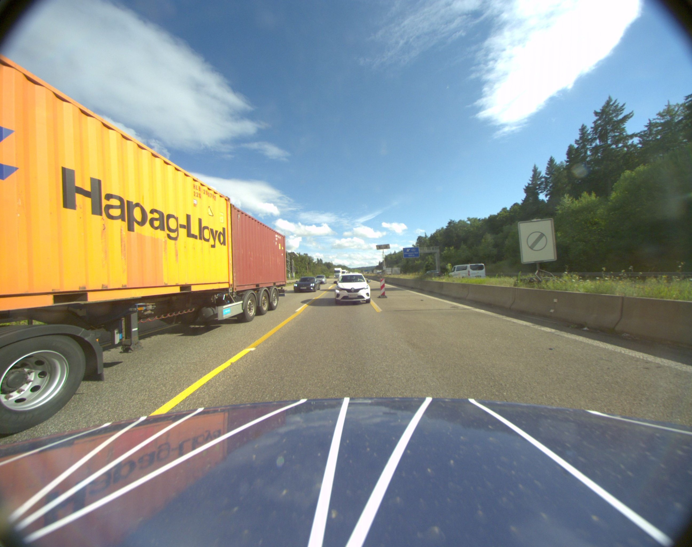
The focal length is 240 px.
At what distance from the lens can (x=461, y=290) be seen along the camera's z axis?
44.0ft

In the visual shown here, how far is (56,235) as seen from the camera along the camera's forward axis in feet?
9.52

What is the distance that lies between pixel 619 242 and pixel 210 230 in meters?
34.1

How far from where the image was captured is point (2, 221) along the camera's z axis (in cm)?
243

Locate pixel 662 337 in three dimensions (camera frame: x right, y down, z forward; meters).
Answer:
(6.17, 1.19, 4.76)

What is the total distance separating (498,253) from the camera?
57.0 m

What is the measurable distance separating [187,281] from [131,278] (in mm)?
1344

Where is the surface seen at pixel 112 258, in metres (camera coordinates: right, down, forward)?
(-3.41, -0.26, 3.53)

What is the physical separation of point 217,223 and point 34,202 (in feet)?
12.4

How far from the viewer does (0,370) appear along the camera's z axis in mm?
2355

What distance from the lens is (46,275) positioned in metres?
2.75

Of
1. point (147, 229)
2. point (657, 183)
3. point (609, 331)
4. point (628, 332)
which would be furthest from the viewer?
point (657, 183)

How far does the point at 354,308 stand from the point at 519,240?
733cm

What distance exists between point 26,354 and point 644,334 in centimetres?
982

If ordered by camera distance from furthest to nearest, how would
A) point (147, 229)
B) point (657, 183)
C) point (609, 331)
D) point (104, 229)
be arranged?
point (657, 183) > point (609, 331) > point (147, 229) > point (104, 229)

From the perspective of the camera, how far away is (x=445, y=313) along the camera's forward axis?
933 centimetres

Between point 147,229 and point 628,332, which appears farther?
point 628,332

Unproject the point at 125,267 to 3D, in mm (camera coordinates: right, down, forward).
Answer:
(-3444, -135, 3765)

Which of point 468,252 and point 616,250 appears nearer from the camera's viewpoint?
point 616,250

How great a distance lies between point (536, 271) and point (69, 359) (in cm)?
4624

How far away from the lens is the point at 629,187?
23522 mm

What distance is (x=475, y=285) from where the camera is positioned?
12431mm

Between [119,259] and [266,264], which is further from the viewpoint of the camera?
[266,264]
